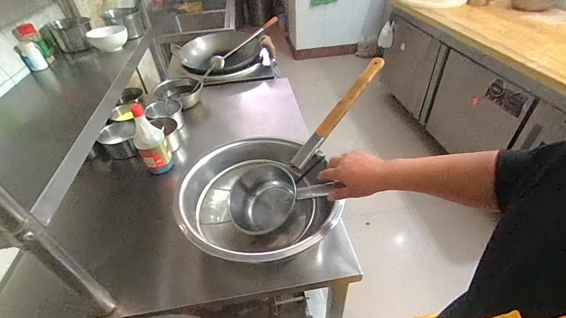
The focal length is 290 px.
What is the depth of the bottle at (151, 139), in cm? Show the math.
Edges: (137, 103), (161, 174)
Actual size ≈ 22.2 cm
Size in the image = √((161 − 137)² + (174 − 103)²) = 75 px
Depth = focal length × actual size / size in the image = 290 × 22.2 / 75 = 85.8 cm
